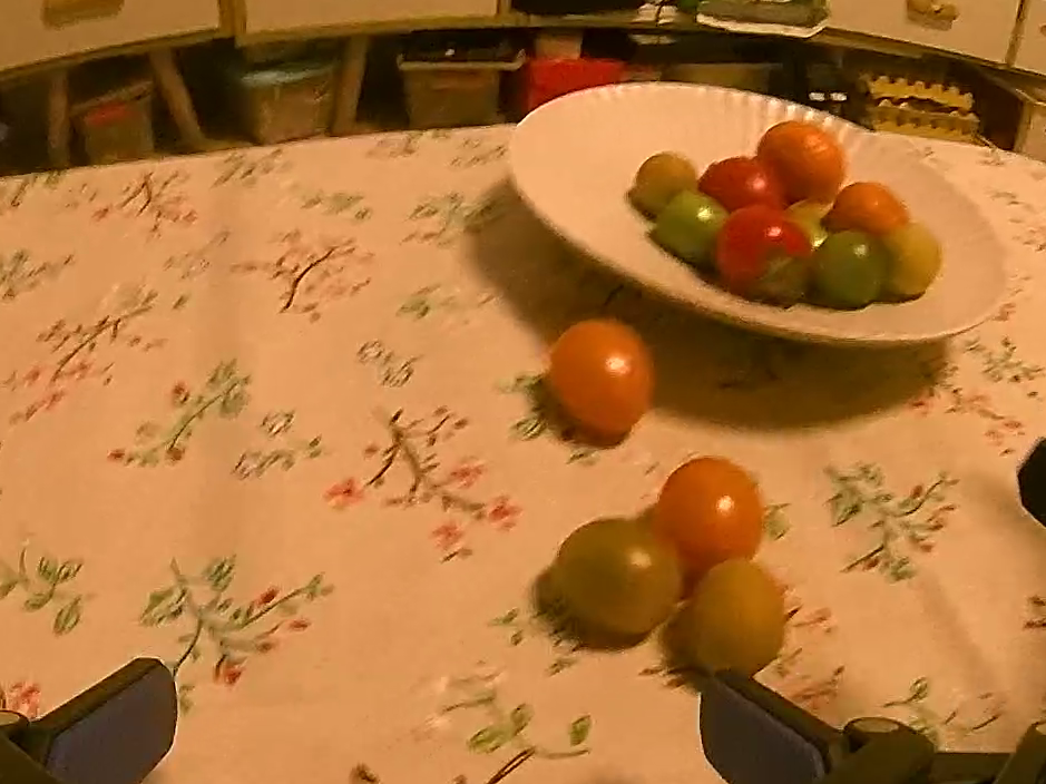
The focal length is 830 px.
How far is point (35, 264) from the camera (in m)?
0.329
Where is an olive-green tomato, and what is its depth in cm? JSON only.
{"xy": [850, 270], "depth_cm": 26.8}
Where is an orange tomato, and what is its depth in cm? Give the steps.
Position in the image: (603, 370)
Endpoints: (561, 336), (642, 416)
Apparent size = √((642 - 561)² + (416 - 336)²) = 114 px
True size ≈ 3.5 cm
Distance = focal length · true size / apparent size = 830 · 3.5 / 114 = 25.5 cm
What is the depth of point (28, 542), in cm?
22.2
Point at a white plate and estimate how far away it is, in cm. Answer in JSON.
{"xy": [577, 148], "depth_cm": 33.5}
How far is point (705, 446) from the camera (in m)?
0.253
